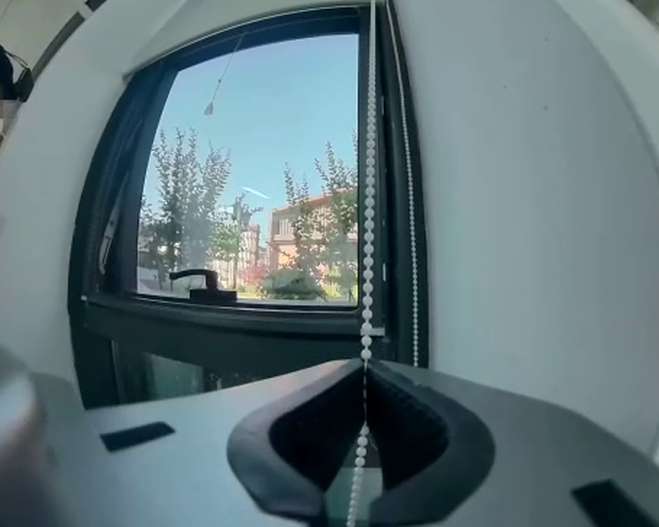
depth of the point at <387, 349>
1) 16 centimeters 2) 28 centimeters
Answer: 2)
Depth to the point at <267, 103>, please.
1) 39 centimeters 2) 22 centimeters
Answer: 1)
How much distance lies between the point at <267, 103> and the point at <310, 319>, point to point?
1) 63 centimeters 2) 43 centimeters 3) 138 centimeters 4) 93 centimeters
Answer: 2)
